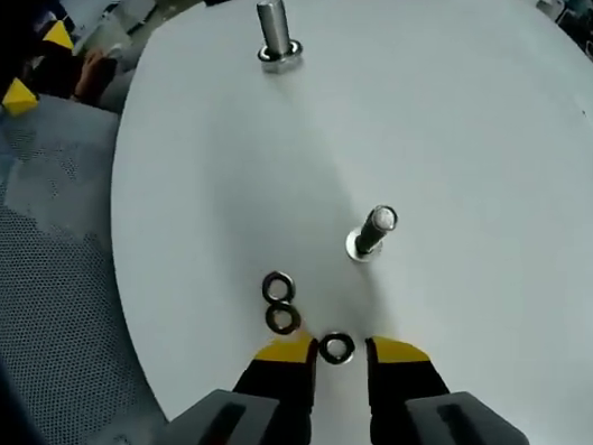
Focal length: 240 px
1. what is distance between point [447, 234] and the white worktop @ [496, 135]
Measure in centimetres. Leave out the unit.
10.1
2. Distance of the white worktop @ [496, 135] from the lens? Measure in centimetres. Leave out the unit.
12.7
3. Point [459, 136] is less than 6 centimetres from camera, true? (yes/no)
No.
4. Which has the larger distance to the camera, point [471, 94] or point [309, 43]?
point [309, 43]
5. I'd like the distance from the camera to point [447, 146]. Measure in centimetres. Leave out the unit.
13.1
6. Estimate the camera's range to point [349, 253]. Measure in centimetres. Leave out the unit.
12.6
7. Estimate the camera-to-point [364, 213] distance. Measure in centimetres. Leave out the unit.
13.0
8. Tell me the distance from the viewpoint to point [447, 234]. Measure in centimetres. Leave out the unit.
11.8
